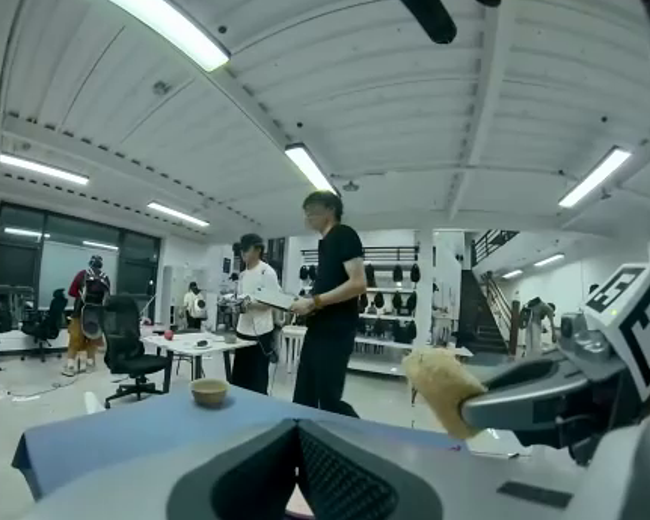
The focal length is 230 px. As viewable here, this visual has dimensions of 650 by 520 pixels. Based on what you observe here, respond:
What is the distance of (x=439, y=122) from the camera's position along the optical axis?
199.6 centimetres

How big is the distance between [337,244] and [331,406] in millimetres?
867

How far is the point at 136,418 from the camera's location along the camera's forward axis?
1.086ft

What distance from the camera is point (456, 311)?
5.03m

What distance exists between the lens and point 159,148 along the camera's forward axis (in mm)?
2224

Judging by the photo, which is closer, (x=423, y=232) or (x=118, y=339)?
(x=118, y=339)

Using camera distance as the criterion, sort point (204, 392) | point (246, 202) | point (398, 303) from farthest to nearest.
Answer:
point (246, 202) → point (398, 303) → point (204, 392)

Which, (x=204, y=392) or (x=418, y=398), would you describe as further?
(x=418, y=398)

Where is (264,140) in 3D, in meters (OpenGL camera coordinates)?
(-0.619, 1.328, -2.376)

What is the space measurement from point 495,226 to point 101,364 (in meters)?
6.55

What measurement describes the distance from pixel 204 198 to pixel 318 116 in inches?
96.62

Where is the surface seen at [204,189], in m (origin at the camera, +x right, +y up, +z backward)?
(-1.861, 1.194, -3.314)

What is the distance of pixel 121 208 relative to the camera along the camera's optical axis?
3.41m

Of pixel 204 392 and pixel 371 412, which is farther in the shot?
pixel 371 412

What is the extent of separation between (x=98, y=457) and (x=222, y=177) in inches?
133.37

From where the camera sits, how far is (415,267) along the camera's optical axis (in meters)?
3.27

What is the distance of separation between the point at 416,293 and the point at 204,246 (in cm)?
467.5

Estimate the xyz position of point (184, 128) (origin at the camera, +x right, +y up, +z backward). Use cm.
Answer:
(-138.4, 144.0, -201.5)

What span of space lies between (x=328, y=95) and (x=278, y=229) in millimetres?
3254

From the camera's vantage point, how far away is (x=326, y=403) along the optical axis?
1.06 meters

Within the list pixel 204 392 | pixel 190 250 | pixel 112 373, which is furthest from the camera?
pixel 190 250

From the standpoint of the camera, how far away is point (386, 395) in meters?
2.59

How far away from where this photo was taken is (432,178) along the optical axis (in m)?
2.96
